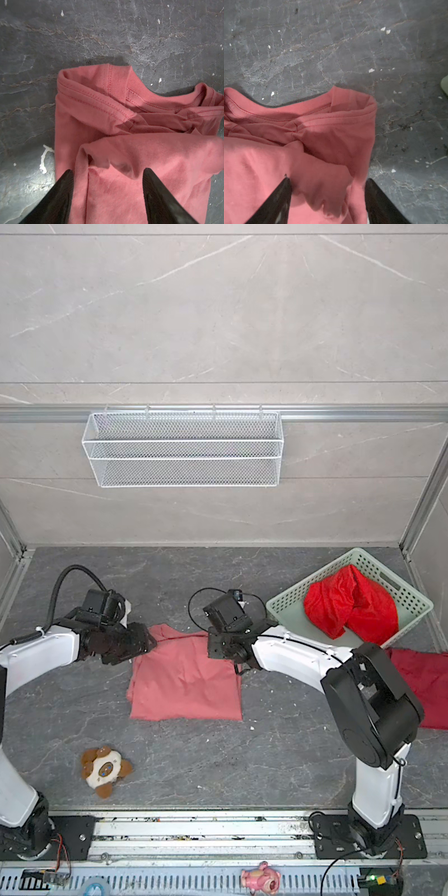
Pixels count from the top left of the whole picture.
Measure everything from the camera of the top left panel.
Aligning the fingers with the salmon cloth at pixel (152,155), as seen in the wrist camera, takes a vertical move of two millimetres up.
In the pointing direction, the distance still to close between the jaws and the salmon cloth at pixel (152,155) is nineteen millimetres.
To line up with the salmon cloth at pixel (152,155), the gripper must shift right.
